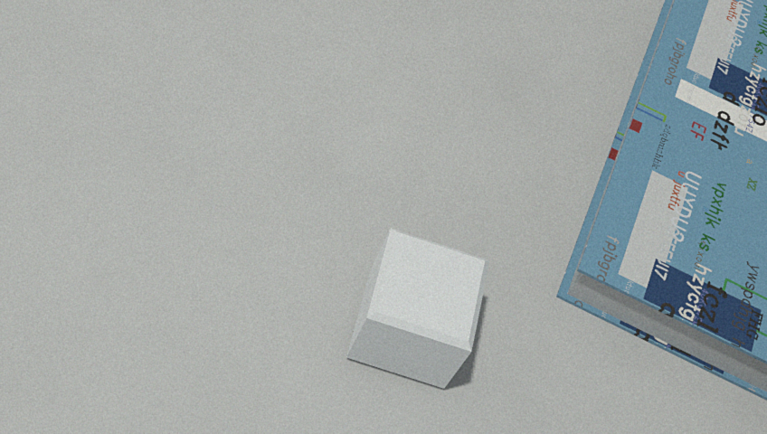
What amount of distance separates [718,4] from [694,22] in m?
0.01

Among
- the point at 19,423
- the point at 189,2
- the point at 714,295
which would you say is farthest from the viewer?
the point at 189,2

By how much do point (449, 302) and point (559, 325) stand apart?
0.04 m

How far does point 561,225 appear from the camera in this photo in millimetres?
268

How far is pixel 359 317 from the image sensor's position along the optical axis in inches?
9.22

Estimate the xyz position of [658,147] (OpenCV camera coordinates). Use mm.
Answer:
(68, -17, 269)

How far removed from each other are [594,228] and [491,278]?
2.6 cm

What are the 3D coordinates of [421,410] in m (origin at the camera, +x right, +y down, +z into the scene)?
(0.008, 0.041, 0.234)

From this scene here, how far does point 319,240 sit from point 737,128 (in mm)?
112

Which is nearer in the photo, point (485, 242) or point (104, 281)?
point (104, 281)

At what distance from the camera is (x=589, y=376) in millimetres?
248

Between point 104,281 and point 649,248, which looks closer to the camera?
point 104,281

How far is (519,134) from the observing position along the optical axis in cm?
27.9

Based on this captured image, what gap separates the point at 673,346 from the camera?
10.08 inches

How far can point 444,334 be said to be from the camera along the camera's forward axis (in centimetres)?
21.9

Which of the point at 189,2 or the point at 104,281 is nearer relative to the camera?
the point at 104,281

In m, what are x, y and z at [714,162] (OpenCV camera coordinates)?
(0.082, -0.014, 0.271)

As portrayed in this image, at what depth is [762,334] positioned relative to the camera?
0.25 m

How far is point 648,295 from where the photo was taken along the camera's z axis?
0.807ft

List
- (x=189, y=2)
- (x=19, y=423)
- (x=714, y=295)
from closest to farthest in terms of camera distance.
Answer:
(x=19, y=423)
(x=714, y=295)
(x=189, y=2)

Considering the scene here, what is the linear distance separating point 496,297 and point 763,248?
0.07m

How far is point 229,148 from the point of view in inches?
10.09

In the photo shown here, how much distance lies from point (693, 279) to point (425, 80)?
0.08m
